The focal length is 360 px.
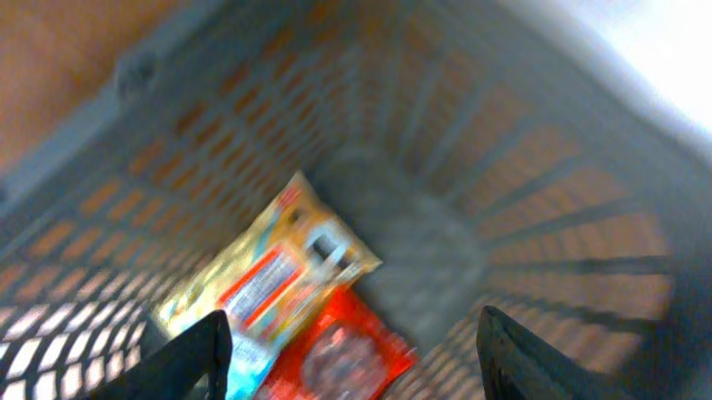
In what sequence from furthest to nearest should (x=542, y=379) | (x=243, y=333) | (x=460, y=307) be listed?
(x=460, y=307) > (x=243, y=333) > (x=542, y=379)

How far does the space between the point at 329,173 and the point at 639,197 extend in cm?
27.5

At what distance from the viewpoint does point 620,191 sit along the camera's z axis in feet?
0.612

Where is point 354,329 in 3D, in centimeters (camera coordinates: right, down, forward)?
(-0.4, 12.6, 35.4)

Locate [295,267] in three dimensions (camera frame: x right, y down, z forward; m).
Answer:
(-0.062, 0.066, 0.358)

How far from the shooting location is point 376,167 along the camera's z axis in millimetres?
395

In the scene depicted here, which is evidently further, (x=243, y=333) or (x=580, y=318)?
(x=243, y=333)

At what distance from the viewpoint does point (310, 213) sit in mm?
372

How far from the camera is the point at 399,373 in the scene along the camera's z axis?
35.6 centimetres

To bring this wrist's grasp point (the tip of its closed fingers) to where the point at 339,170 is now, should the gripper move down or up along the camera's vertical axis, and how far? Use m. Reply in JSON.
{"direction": "up", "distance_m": 0.067}

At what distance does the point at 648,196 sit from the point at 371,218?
0.254 m

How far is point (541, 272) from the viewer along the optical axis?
0.297m

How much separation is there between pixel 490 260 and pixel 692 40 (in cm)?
27.4

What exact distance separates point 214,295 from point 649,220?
1.142 feet

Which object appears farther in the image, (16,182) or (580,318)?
(580,318)

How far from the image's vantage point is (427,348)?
14.45 inches

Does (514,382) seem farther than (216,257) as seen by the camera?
No

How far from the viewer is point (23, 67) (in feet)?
1.147

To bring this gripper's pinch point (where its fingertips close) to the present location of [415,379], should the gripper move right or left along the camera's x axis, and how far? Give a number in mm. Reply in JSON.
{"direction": "right", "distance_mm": 56}

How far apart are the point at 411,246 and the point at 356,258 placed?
62 millimetres

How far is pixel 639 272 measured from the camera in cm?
20.6

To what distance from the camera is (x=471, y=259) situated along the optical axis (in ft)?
1.247

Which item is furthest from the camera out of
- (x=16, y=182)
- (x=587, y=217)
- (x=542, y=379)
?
(x=587, y=217)

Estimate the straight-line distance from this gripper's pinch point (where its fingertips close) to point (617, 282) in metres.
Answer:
0.204

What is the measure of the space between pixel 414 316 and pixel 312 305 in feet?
0.350

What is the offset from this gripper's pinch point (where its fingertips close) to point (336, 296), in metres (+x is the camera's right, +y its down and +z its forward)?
(-0.021, 0.061, 0.266)

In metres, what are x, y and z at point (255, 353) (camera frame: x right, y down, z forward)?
(-0.095, 0.141, 0.332)
